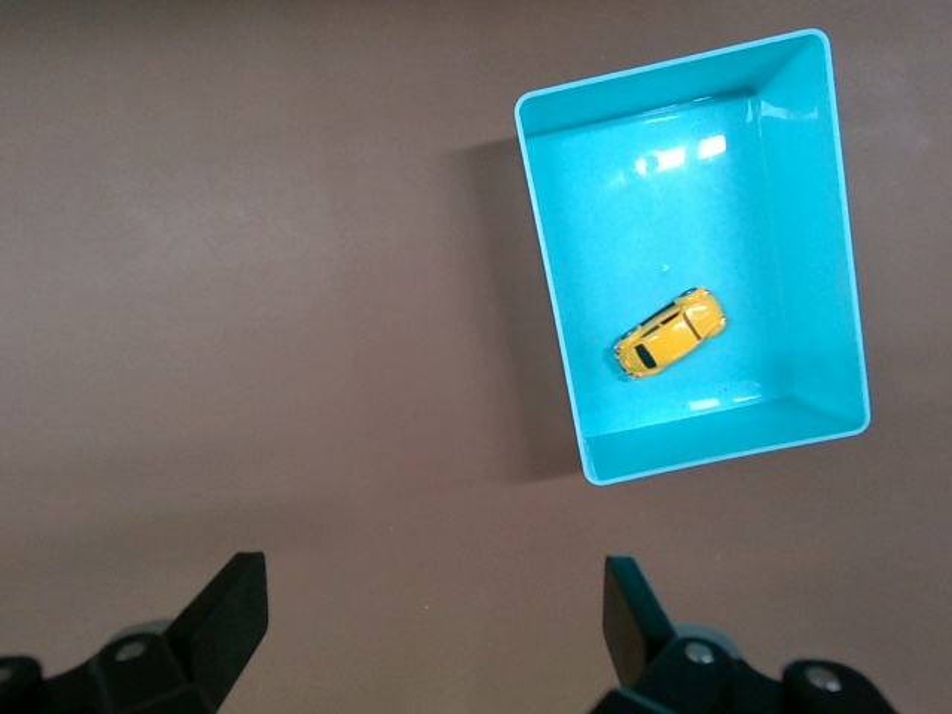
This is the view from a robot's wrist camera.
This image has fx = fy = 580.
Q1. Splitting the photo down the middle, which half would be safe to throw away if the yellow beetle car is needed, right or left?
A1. left

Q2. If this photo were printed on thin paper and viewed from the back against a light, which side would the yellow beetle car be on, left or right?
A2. left

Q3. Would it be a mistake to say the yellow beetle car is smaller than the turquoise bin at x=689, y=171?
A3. no

